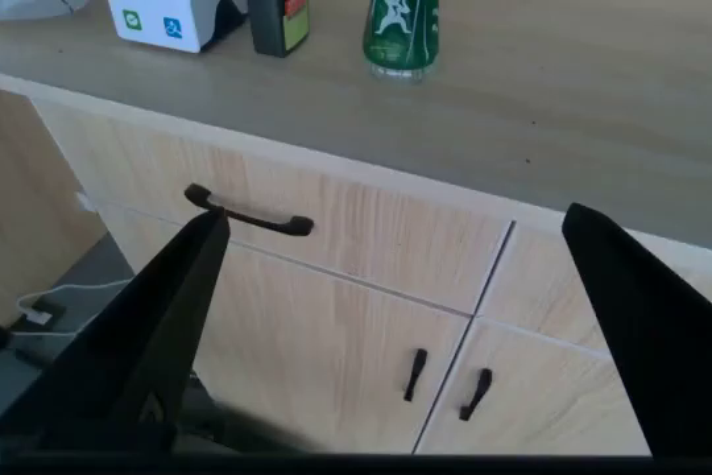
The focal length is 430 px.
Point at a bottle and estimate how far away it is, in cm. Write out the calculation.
Pixel: (401, 37)
Edges: (363, 40), (438, 40)
Span in the image = 438 - 363 = 75 px
Actual span ≈ 6.7 cm
Distance from the camera = focal length × actual span / span in the image = 430 × 6.7 / 75 = 38.4 cm
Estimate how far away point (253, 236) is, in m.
0.420
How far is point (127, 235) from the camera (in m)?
0.517
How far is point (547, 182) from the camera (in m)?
0.324
